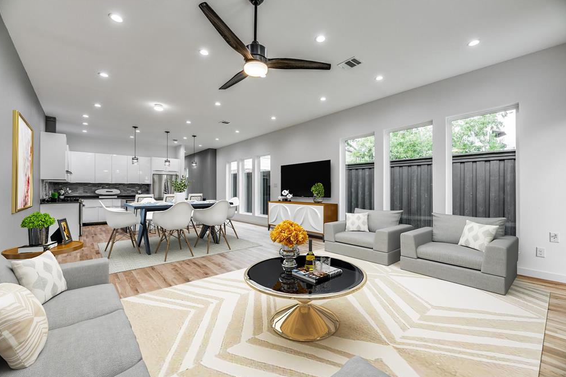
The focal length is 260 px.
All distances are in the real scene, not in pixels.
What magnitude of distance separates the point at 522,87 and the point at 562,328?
9.55 feet

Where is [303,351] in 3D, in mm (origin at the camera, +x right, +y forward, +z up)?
(143, 1750, -1108)

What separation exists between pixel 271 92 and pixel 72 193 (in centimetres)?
745

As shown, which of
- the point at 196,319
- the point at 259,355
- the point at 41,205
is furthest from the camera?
the point at 41,205

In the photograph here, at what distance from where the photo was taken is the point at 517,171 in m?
3.42

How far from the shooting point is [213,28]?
281 centimetres

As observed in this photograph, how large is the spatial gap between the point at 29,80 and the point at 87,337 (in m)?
4.80

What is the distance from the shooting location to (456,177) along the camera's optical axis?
401cm

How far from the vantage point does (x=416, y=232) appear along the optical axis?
345 centimetres

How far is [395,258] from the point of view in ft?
12.4

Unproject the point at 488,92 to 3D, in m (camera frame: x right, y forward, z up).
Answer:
(2.90, 3.63, 1.36)

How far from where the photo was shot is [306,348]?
69.9 inches

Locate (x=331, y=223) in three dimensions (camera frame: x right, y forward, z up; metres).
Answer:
(0.83, 4.39, -0.59)

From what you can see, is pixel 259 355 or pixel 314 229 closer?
pixel 259 355

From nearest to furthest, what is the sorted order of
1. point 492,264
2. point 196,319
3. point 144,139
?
point 196,319 → point 492,264 → point 144,139

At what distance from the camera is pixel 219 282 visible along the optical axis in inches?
119

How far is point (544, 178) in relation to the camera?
3.17 metres

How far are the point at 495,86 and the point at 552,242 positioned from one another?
7.04 ft

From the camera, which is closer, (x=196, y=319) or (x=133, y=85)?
(x=196, y=319)

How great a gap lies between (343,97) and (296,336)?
13.8 ft

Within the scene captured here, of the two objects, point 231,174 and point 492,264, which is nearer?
point 492,264

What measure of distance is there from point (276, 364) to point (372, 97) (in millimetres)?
4621

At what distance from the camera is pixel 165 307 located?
2.39 meters
